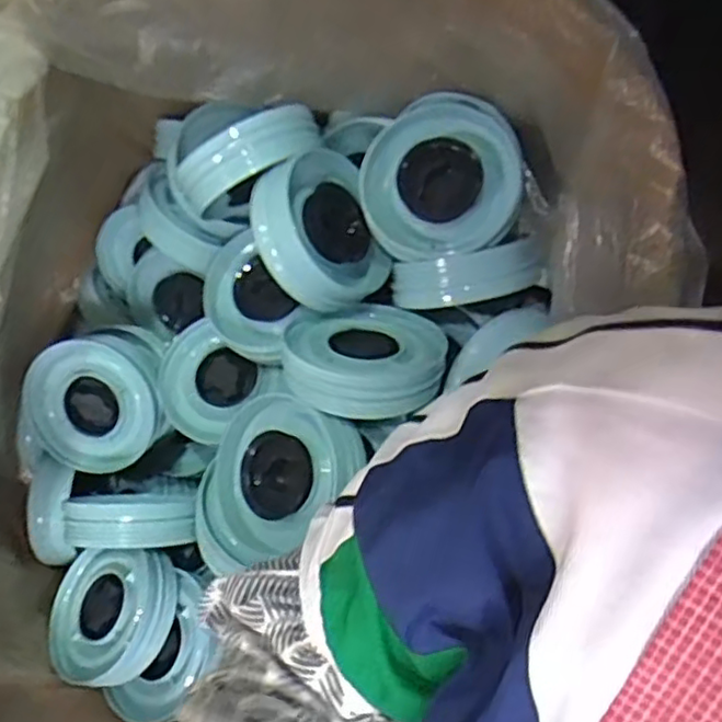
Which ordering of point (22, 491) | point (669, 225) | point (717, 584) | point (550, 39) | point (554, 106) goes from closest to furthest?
point (717, 584) → point (669, 225) → point (550, 39) → point (554, 106) → point (22, 491)

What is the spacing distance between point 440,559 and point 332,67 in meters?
0.570

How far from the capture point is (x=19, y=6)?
0.496 meters

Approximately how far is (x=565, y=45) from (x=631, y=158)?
11.8 cm

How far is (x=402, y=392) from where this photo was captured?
536mm

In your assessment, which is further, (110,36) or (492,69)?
(492,69)

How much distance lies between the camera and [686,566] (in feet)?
0.563

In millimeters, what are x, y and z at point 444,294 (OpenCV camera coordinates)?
(70, -56, 596)

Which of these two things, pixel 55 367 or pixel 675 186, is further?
pixel 55 367

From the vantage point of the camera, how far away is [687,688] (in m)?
0.172

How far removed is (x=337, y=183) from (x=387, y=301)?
11.5 centimetres

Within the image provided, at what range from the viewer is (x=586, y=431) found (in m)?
0.184

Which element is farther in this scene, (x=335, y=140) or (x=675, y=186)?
(x=335, y=140)

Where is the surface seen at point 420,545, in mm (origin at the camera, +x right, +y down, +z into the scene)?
(18, 55, 211)

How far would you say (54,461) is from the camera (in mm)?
704

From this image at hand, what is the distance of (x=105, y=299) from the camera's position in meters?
0.834

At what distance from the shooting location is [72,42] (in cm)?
53.2

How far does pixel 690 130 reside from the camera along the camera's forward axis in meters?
1.249

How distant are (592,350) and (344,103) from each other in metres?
0.564

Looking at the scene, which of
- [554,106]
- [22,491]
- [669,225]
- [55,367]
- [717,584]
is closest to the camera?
[717,584]

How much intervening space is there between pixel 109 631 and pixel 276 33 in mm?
556

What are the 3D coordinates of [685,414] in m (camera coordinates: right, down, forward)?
(0.080, 0.013, 0.175)

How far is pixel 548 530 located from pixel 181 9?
1.720 ft
